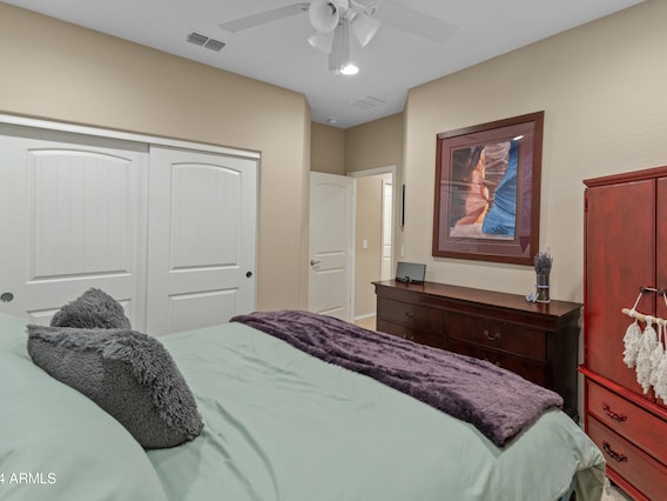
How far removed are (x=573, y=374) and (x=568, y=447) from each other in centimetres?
141

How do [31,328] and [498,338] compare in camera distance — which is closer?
[31,328]

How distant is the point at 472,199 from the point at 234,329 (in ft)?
7.06

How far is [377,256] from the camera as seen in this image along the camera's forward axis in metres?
5.43

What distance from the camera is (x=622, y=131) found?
225 cm

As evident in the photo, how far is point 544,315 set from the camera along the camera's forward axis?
216cm

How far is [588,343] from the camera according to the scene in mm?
2057

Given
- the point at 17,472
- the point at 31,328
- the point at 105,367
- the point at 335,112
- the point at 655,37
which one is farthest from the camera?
the point at 335,112

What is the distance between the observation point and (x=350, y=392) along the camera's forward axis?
4.59 feet

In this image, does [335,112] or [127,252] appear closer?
[127,252]

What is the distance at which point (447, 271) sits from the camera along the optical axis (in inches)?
128

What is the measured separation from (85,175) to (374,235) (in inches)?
140

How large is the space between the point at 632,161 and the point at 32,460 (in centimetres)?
295

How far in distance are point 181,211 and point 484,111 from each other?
265 centimetres

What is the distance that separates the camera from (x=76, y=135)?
2.71 m

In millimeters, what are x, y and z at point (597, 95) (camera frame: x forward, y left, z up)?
(2364, -1733, 1013)

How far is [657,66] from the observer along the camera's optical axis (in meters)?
2.11

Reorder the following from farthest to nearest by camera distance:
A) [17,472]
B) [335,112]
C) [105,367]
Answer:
1. [335,112]
2. [105,367]
3. [17,472]

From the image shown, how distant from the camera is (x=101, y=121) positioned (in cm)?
274

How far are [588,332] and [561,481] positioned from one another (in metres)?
1.20

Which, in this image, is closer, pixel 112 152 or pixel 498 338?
pixel 498 338

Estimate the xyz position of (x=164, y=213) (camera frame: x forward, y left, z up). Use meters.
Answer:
(3.09, 1.37, 0.30)

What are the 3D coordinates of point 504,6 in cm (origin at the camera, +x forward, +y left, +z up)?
(225, -106, 150)
